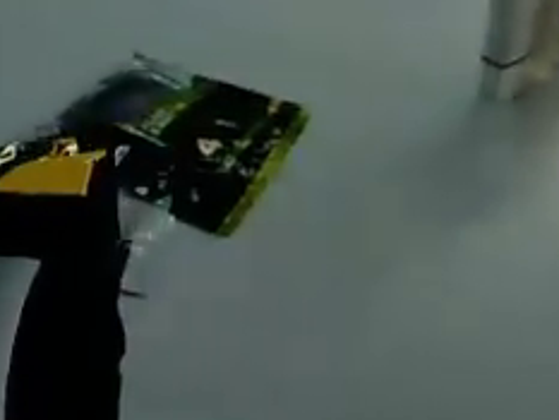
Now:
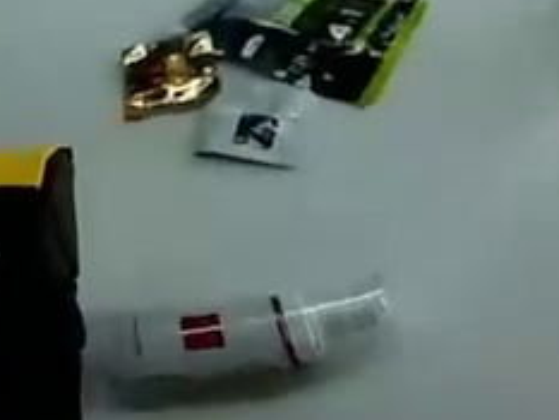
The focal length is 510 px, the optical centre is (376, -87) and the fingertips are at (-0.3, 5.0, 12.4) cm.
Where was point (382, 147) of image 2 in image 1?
[239, 280]
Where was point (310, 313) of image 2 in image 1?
out of view
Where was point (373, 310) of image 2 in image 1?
out of view
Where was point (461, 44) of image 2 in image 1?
[346, 159]
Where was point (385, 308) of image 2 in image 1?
out of view
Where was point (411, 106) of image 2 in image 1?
[279, 233]
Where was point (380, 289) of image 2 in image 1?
out of view
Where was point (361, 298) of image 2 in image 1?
out of view
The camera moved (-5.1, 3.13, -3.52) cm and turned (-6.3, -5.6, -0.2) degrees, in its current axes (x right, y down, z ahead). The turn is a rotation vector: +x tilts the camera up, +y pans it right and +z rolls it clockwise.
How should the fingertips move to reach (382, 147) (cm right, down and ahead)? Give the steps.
Same point in image 1: (239, 280)
Lens distortion: too large to triangulate
Depth ~ 25.2 cm
Right of the camera ~ 0.3 cm
Down from the camera ~ 12.5 cm
From the fingertips = (right, down, depth) - fingertips = (0.3, 12.5, 25.2) - (-0.3, 5.0, 12.4) = (0.6, 7.5, 12.8) cm
If I closed now, would that point be between the fingertips? no
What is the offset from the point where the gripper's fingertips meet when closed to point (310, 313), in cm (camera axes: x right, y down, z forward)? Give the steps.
Same point in image 1: out of view, so can't triangulate
Depth ~ 14.4 cm
Right of the camera ~ -2.4 cm
Down from the camera ~ 14.7 cm
From the fingertips = (right, down, depth) - fingertips = (-2.4, 14.7, 14.4) - (-0.3, 5.0, 12.4) = (-2.1, 9.7, 2.0) cm
If I closed now, would that point be between the fingertips? no
